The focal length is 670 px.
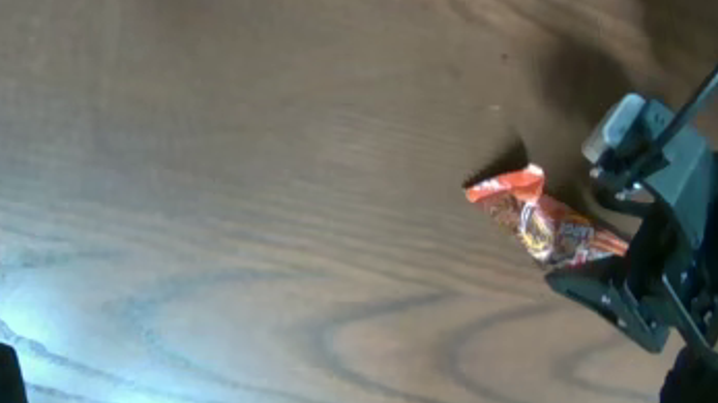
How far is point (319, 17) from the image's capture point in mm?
413

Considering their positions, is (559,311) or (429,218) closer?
(429,218)

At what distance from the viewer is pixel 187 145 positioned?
1.290ft

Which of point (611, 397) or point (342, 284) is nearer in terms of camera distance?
point (342, 284)

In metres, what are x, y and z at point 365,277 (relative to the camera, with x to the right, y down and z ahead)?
(0.003, 0.049, 0.440)

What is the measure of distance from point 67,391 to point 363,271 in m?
0.187

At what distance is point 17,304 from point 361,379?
0.695 ft

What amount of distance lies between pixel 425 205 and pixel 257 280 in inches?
4.72

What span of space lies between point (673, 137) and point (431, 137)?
146 mm

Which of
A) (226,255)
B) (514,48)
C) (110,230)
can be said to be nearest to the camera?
(110,230)

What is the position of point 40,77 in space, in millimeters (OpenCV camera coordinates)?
(-177, -69, 362)

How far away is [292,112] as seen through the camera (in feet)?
1.354

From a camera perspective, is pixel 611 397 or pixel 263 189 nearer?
pixel 263 189

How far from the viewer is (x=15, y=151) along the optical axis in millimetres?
362

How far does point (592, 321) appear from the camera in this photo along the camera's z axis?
505mm

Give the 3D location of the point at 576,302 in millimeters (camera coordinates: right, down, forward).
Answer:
(156, 72, 498)

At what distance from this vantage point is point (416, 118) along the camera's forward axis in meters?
0.442

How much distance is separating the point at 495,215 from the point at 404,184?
72 millimetres

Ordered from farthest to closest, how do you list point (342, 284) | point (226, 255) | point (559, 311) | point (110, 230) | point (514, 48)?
point (559, 311) → point (514, 48) → point (342, 284) → point (226, 255) → point (110, 230)

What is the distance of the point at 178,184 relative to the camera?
0.394 metres

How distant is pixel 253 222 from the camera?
411 mm

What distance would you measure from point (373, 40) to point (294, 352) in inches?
8.01

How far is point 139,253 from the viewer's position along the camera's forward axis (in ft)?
1.279
